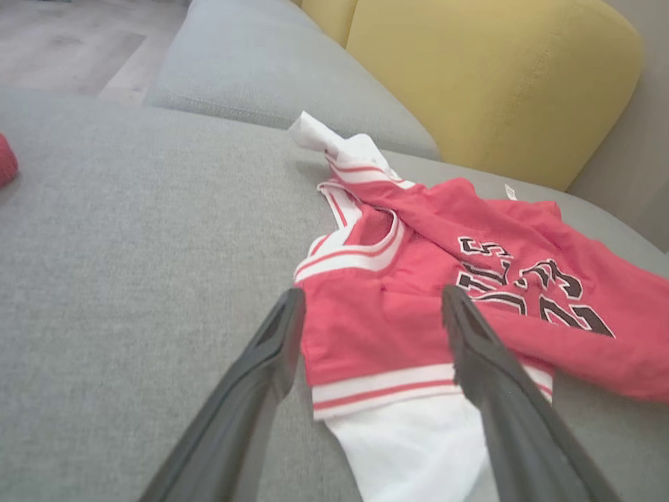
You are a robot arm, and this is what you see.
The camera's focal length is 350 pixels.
Q1. Point 519,163 further away than point 37,427? Yes or no?
A1. yes

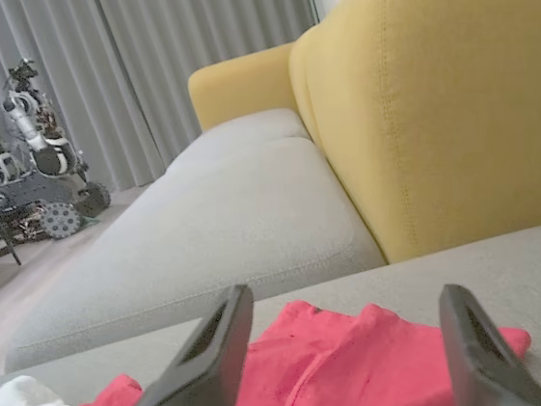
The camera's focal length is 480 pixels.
Q2. Point 495,15 further away than point 266,294? Yes or no?
A2. no

